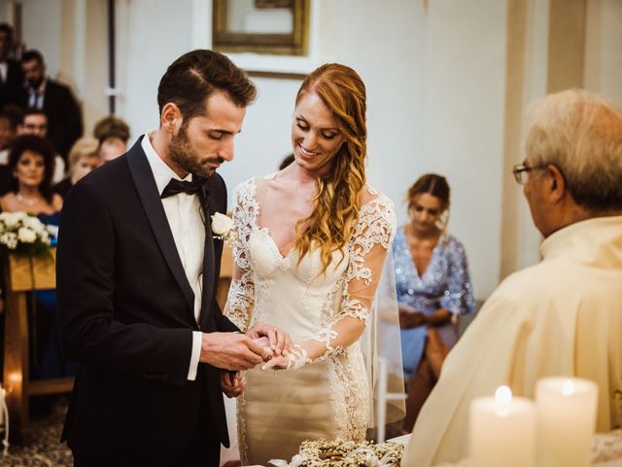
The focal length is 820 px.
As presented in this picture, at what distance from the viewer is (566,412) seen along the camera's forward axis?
126 centimetres

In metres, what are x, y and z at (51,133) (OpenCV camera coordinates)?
(-2.66, -1.02, 8.48)

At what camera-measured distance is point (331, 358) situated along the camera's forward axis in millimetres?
2746

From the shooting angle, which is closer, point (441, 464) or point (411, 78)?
point (441, 464)

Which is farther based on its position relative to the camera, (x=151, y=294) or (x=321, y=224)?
(x=321, y=224)

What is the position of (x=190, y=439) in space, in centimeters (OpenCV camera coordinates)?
(-32, 55, 221)

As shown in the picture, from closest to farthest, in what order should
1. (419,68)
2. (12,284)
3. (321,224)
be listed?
(321,224) < (12,284) < (419,68)

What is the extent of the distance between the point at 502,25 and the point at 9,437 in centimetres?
391

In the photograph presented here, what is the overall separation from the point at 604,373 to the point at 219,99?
1.17 m

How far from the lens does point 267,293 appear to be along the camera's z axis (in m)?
2.74

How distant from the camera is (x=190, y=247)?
87.9 inches

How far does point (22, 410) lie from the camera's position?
4.77 meters

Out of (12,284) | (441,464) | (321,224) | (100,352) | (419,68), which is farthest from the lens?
(419,68)

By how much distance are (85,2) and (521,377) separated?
801 centimetres

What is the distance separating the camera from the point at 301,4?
6383 millimetres

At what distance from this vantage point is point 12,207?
233 inches

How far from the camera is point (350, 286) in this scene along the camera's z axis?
2.68 metres

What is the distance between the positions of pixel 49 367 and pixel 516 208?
328cm

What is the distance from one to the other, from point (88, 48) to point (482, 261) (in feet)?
17.0

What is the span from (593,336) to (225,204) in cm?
125

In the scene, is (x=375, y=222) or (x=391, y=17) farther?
(x=391, y=17)

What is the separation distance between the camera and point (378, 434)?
4.40m

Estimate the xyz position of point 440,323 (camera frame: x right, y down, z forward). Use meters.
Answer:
(0.80, 0.55, 5.09)
